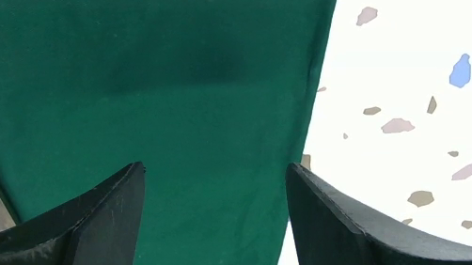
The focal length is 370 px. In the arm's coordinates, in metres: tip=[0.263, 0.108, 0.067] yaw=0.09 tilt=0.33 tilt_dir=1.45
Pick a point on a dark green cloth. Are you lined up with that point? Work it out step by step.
Dark green cloth: at (96, 33)
Spot straight below the gripper: (207, 105)
Offset right in the image: about -0.050 m
Offset up in the image: about 0.042 m
Image right, in the arm's axes = (cos(yaw), sin(yaw)) = (cos(0.09), sin(0.09)) = (0.996, 0.090)
Image up, in the arm's axes = (-sin(yaw), cos(yaw)) = (-0.090, 0.996)
Move = offset right * image right + offset up * image up = -0.050 * (0.996, 0.090) + 0.042 * (-0.090, 0.996) = (-0.054, 0.037) m
Target = tip + move = (0.263, 0.108) + (-0.054, 0.037) = (0.209, 0.145) m
Distance to move = sqrt((-0.054)^2 + 0.037^2) = 0.065 m
Lined up (within 0.02 m)? 0.065 >= 0.02, so no
